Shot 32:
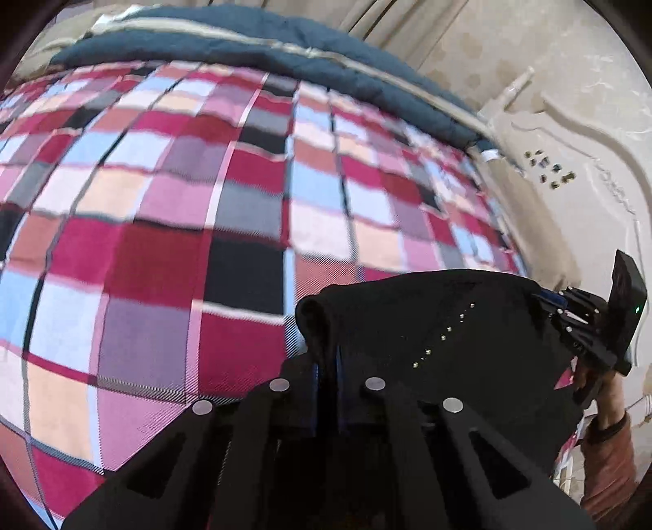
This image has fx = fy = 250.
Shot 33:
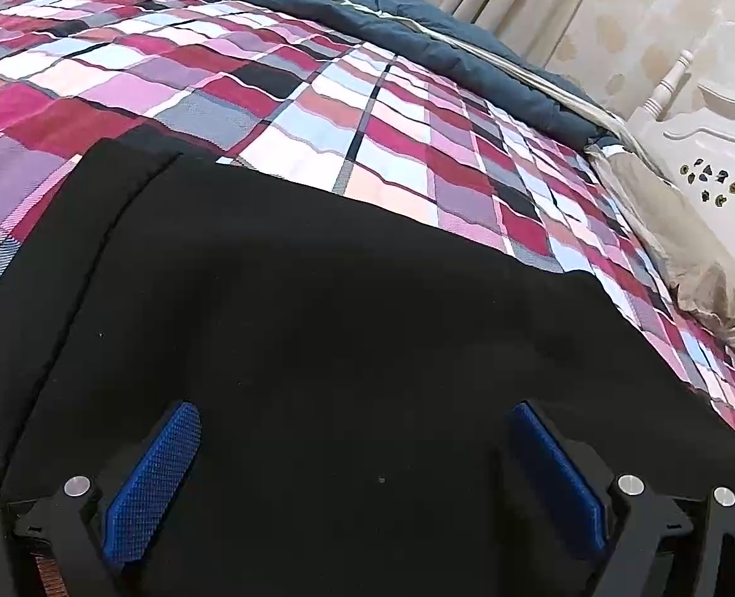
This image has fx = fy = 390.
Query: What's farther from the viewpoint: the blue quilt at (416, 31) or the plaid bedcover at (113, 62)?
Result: the blue quilt
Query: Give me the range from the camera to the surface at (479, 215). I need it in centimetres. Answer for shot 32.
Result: 47.7 centimeters
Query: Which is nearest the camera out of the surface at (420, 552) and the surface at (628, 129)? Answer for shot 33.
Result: the surface at (420, 552)
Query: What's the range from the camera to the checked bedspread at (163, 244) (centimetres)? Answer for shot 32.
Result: 15.3 centimeters
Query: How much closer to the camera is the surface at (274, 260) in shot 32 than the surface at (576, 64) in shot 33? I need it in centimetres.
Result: 105.2 centimeters
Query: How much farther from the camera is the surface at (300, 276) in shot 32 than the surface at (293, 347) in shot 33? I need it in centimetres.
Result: 6.8 centimeters
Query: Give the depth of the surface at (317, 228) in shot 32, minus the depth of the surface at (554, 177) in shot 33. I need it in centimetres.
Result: -32.4 centimeters
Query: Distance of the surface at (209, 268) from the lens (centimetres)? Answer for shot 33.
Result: 12.2 centimeters
